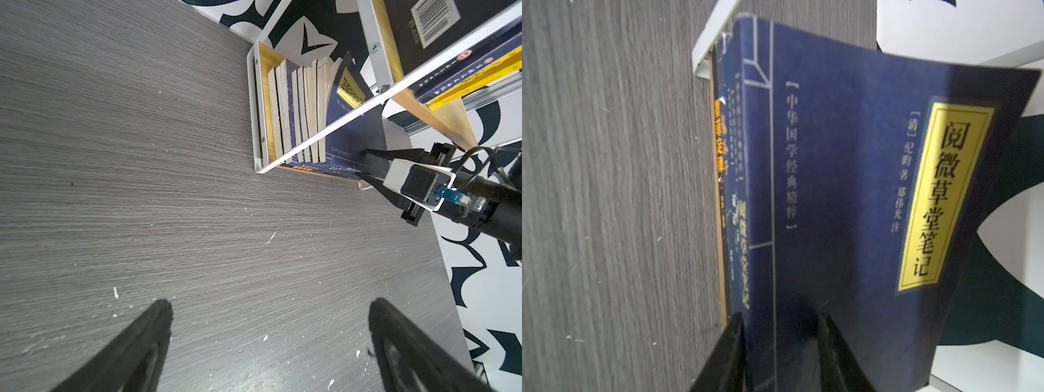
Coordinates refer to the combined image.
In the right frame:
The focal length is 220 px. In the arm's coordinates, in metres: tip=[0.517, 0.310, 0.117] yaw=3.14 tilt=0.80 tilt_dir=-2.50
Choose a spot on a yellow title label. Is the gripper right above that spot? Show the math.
Yellow title label: at (947, 196)
Where the gripper would land: (785, 323)
Gap right in the image ≈ 0.074 m
Gap up in the image ≈ 0.050 m
Image right, in the arm's axes = (cos(yaw), sin(yaw)) = (cos(3.14), sin(3.14)) = (-1.000, 0.002)
Image up, in the arm's axes = (-sin(yaw), cos(yaw)) = (-0.002, -1.000)
Move = gap right × image right + gap up × image up = 0.074 × (-1.000, 0.002) + 0.050 × (-0.002, -1.000) = (-0.074, -0.050) m
Target = tip + move = (0.517, 0.310) + (-0.074, -0.050) = (0.443, 0.260) m
Length of the move = √((-0.074)² + (-0.050)²) = 0.089 m
Lined up (within 0.02 m)? 0.089 ≥ 0.02, so no
